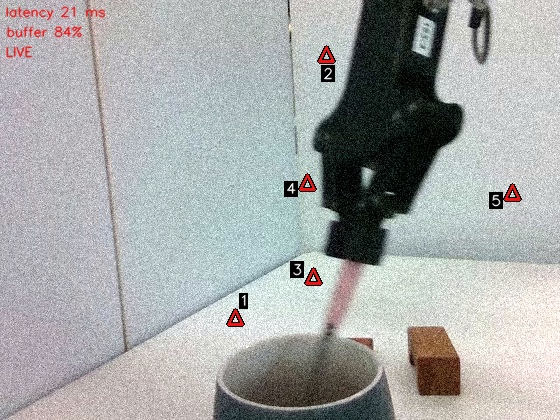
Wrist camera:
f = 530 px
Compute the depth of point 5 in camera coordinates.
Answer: 703 mm
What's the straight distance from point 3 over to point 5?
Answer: 282 mm
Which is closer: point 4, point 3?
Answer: point 3
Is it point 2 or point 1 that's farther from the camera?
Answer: point 2
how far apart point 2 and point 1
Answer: 407 mm
